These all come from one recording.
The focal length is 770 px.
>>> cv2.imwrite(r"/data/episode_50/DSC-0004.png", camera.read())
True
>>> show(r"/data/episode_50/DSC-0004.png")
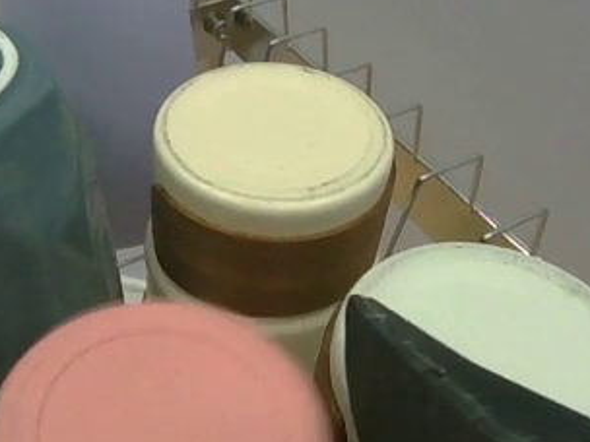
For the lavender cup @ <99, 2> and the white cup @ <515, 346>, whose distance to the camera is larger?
lavender cup
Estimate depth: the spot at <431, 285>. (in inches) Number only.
6.6
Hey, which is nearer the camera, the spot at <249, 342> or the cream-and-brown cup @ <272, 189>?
spot at <249, 342>
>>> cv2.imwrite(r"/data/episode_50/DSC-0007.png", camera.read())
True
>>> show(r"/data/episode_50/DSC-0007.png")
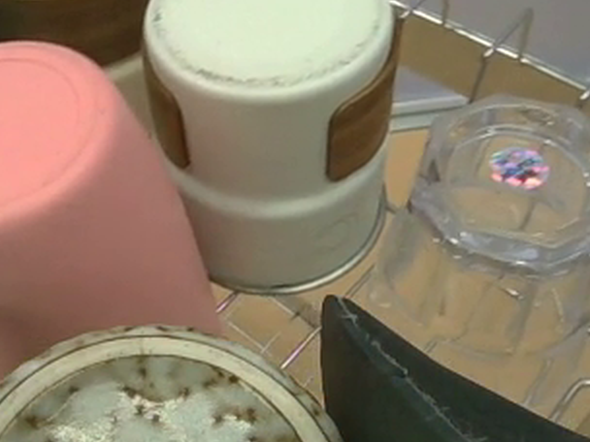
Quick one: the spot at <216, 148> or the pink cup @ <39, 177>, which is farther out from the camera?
spot at <216, 148>
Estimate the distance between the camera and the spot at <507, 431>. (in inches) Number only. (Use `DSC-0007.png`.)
3.4
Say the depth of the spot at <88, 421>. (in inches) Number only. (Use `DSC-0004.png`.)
4.2
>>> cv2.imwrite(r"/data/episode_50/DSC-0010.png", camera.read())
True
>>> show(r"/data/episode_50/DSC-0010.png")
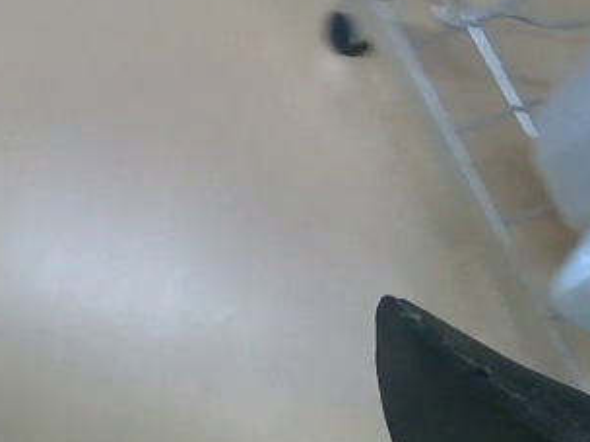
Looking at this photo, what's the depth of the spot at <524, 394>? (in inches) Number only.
3.9
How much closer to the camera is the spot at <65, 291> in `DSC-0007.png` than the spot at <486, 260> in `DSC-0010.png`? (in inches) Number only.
7.6
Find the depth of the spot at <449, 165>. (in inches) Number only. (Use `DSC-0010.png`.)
13.8
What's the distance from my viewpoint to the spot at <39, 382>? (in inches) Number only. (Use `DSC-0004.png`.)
4.3
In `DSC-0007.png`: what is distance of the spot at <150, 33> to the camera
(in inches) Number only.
7.6
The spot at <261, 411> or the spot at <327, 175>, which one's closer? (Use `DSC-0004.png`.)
spot at <261, 411>
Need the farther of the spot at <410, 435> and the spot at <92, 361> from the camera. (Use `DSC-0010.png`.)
spot at <92, 361>
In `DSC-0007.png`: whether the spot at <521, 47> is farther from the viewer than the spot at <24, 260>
Yes.
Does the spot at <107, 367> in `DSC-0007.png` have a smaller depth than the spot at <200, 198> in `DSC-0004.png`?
Yes.
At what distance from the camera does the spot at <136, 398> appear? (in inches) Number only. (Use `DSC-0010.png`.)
12.7
